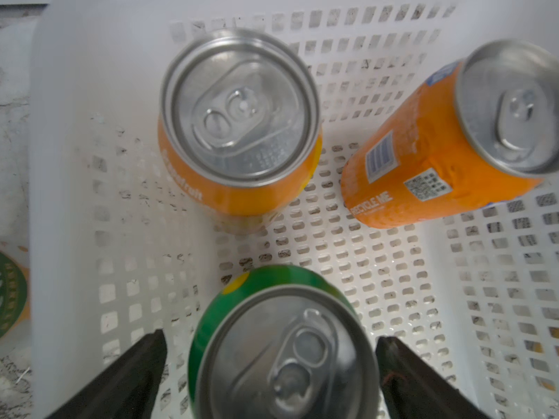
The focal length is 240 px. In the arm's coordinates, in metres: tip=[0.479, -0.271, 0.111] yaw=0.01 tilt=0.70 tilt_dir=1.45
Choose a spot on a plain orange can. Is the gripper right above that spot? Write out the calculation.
Plain orange can: pixel (239, 127)
Where the gripper would land: (269, 346)
Offset right in the image ≈ -0.014 m
Offset up in the image ≈ 0.071 m
Image right, in the arm's axes = (cos(yaw), sin(yaw)) = (cos(0.01), sin(0.01)) = (1.000, 0.010)
Image up, in the arm's axes = (-sin(yaw), cos(yaw)) = (-0.010, 1.000)
Move = offset right × image right + offset up × image up = -0.014 × (1.000, 0.010) + 0.071 × (-0.010, 1.000) = (-0.015, 0.071) m
New position = tip + move = (0.479, -0.271) + (-0.015, 0.071) = (0.464, -0.200) m
Length of the move = √((-0.015)² + 0.071²) = 0.073 m
Lined up (within 0.02 m)? 0.073 ≥ 0.02, so no
